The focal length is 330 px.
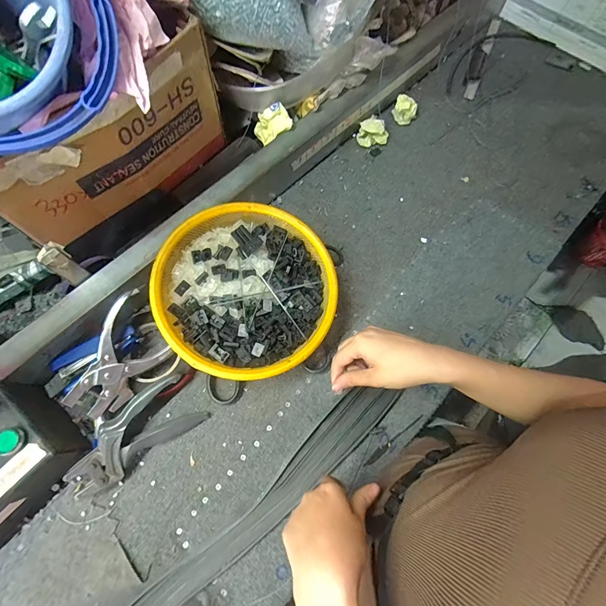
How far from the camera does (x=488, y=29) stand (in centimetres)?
76.6

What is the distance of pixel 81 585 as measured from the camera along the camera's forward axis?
0.387 m

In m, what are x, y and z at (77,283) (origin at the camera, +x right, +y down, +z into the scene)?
(-0.294, -0.026, 0.426)

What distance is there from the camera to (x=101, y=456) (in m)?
0.403

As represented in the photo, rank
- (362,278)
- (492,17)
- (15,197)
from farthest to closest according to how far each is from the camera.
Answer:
1. (492,17)
2. (362,278)
3. (15,197)

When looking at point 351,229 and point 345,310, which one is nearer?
point 345,310

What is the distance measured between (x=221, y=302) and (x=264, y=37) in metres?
0.370

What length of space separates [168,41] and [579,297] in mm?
2097

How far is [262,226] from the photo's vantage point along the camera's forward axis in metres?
0.478

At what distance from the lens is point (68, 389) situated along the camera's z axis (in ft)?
1.364

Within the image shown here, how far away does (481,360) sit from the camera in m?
0.362

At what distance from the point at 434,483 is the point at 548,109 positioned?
0.792 m

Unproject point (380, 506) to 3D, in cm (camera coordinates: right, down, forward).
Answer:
(9.0, 23.6, 37.9)

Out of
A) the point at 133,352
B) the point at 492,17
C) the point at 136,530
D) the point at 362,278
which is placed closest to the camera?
the point at 136,530

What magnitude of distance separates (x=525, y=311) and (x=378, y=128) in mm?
1473

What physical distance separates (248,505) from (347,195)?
512 millimetres

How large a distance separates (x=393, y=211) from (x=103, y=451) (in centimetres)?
56.7

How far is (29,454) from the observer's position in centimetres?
35.9

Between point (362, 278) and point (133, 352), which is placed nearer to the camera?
point (133, 352)

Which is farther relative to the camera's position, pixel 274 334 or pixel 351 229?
pixel 351 229

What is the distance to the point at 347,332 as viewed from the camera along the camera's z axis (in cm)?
50.4

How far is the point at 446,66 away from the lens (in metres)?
0.745

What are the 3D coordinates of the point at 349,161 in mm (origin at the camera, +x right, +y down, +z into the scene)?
(88, -270, 622)
